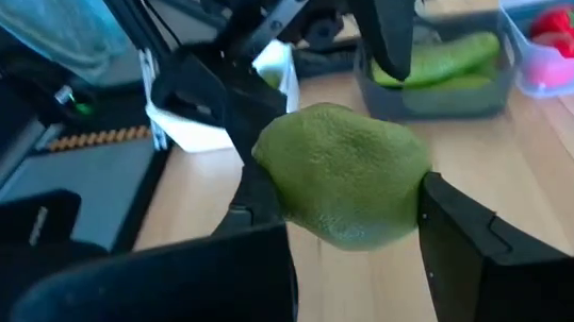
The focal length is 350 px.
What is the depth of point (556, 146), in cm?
39.5
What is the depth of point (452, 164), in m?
0.406
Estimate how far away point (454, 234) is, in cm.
7.3
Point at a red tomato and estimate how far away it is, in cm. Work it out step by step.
Position in the image: (553, 71)
Edge pixels: (553, 86), (557, 33)
Size in the image = √((557 - 553)² + (86 - 33)²) = 53 px
Real size ≈ 6.6 cm
Depth = focal length × real size / size in the image = 350 × 6.6 / 53 = 43.6 cm
